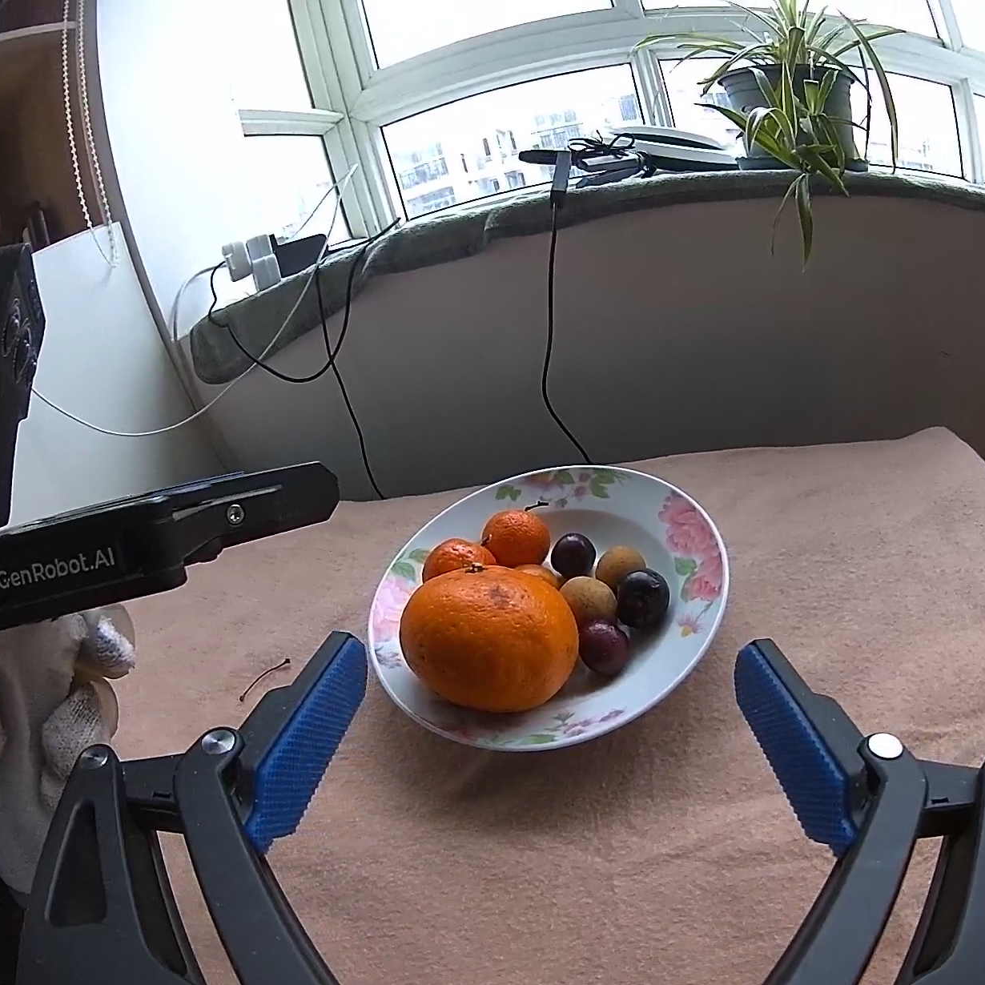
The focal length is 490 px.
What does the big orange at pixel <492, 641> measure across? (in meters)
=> I'd put it at 0.070 m.
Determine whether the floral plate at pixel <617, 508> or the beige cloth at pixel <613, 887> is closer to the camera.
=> The beige cloth is in front.
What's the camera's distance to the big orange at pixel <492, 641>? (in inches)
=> 6.6 in.
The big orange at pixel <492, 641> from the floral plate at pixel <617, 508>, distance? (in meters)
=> It comes to 0.132 m.
